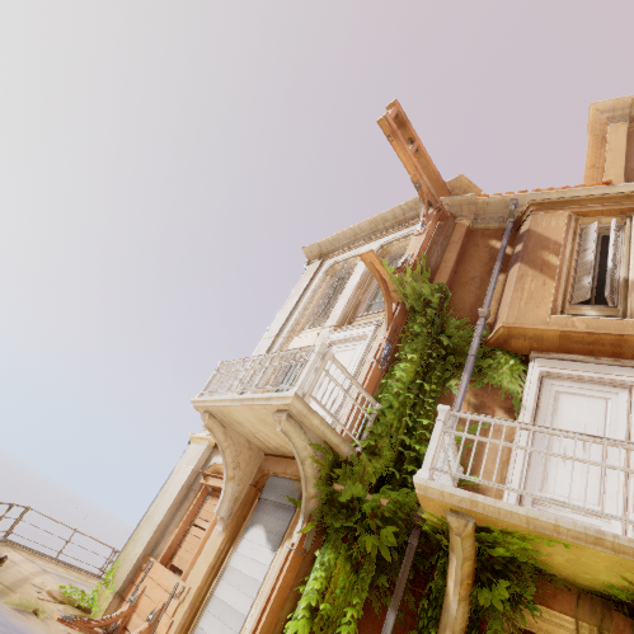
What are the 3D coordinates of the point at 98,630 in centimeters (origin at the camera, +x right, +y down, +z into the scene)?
(-447, 643, 753)

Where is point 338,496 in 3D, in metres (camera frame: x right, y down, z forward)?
(0.35, 2.98, 6.53)

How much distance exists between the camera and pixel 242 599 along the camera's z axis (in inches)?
266

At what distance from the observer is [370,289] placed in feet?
39.9

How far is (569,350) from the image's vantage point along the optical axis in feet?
24.8

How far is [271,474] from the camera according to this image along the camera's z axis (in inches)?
337

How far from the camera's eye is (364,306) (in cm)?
1180

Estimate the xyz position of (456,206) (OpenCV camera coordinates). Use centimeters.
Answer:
(370, -290, 1146)

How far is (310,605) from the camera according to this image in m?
5.59

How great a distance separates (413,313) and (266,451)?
4534 mm

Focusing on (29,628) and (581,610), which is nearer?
(581,610)

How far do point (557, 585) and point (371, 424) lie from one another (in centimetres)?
348

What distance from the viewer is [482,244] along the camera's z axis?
10.7 metres

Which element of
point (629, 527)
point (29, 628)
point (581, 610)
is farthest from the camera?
point (29, 628)

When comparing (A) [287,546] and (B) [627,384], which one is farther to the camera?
(B) [627,384]

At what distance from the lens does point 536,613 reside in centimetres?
501

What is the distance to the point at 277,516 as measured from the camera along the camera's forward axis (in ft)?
25.2

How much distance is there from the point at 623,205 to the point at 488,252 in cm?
265

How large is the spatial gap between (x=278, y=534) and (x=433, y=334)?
16.8ft

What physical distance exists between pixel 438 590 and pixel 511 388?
3750 millimetres

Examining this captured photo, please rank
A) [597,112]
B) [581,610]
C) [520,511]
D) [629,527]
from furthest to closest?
[597,112], [629,527], [581,610], [520,511]

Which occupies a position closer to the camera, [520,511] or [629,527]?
[520,511]

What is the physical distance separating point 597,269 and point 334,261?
784cm
